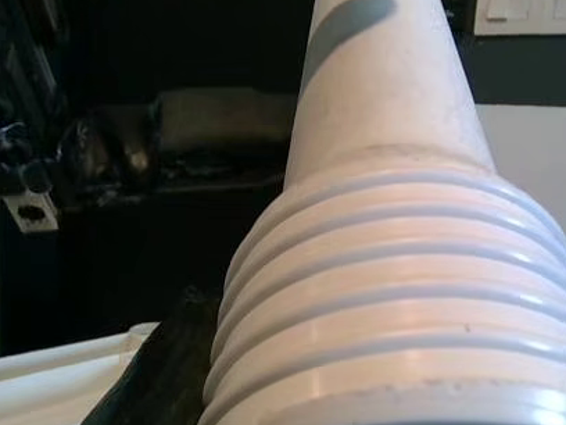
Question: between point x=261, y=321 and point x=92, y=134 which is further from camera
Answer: Point x=92, y=134, by depth.

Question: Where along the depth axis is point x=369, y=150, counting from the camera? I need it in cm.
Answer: Maybe 7.2 cm.

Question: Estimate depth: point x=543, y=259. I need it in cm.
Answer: Depth: 6.0 cm.

